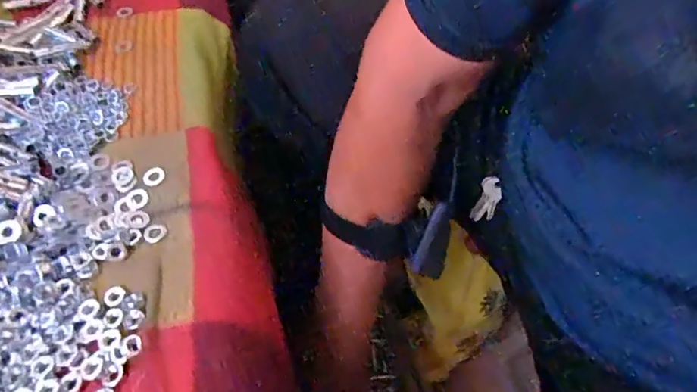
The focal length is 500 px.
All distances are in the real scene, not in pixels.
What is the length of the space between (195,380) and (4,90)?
304 mm

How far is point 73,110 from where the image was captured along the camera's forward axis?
427 millimetres

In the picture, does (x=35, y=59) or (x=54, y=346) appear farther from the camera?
(x=35, y=59)

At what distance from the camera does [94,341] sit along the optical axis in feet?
1.007

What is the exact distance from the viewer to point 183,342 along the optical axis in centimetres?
30.8

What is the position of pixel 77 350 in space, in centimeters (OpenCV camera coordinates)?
(-16.5, 9.4, 30.6)

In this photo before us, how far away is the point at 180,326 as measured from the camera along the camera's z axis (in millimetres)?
309

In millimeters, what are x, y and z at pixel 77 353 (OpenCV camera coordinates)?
(-165, 96, 305)

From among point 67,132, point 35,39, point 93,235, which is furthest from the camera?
point 35,39

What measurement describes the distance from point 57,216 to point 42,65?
16.6 centimetres

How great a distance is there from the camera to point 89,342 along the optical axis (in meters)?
0.306

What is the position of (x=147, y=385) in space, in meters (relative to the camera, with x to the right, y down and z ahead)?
(-0.118, 0.111, 0.294)

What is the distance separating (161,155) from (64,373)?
0.172m

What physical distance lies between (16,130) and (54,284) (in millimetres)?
151

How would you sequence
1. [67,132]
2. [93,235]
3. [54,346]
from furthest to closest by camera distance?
[67,132] → [93,235] → [54,346]

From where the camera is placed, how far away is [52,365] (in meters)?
0.300

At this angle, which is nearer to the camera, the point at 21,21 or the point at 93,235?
the point at 93,235

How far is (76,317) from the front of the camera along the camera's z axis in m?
0.316

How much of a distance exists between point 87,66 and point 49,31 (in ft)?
0.175

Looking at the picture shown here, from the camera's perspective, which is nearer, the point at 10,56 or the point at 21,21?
the point at 10,56

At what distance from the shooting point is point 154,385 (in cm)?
29.5

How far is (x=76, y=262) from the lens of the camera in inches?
13.39

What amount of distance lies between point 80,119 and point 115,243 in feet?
0.442
